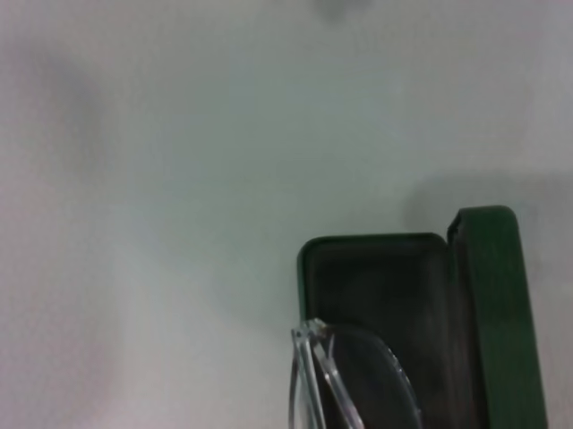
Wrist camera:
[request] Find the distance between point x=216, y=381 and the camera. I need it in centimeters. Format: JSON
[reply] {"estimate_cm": 22.3}
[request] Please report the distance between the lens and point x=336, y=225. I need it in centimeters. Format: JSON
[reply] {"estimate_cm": 23.7}
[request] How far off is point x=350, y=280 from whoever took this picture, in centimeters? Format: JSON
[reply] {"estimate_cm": 22.4}
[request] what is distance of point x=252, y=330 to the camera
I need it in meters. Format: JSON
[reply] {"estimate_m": 0.227}
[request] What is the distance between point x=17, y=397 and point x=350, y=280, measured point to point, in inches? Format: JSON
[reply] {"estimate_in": 5.5}
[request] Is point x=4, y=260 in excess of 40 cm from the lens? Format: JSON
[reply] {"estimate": false}
